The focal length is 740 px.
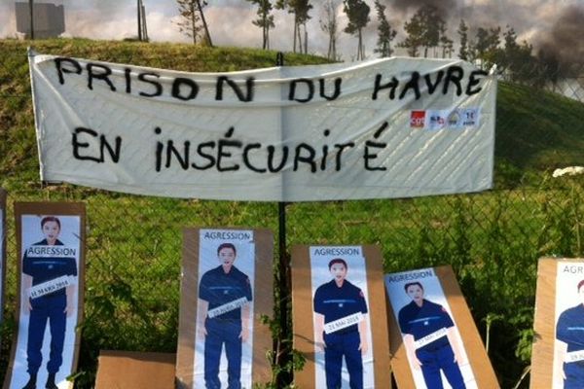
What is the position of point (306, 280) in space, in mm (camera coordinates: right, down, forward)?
(78, 478, 4105)

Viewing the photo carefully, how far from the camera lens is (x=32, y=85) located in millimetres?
4223

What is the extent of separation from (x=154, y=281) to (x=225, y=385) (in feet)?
7.15

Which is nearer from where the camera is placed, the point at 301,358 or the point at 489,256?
the point at 301,358

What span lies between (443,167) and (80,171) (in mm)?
2125

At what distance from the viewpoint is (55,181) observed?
430 centimetres

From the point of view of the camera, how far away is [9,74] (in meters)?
14.7

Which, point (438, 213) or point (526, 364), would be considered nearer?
point (526, 364)

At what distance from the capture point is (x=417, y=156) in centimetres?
435

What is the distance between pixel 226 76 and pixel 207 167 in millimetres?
535

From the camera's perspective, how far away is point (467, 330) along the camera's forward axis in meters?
4.08

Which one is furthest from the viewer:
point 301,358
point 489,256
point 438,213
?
point 438,213

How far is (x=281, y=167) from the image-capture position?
4270 millimetres

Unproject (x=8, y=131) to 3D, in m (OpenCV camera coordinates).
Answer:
(-5.16, -1.14, 13.45)

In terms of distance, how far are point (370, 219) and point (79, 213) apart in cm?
461

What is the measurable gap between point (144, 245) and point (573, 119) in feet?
48.0

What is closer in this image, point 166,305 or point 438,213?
point 166,305

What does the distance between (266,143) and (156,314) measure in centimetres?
159

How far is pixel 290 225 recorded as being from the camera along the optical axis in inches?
327

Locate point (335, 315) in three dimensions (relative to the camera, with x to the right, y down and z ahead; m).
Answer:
(0.24, 0.66, 4.04)

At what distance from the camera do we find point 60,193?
10555mm

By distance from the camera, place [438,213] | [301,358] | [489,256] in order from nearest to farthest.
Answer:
[301,358]
[489,256]
[438,213]

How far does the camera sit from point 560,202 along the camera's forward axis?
15.3 ft
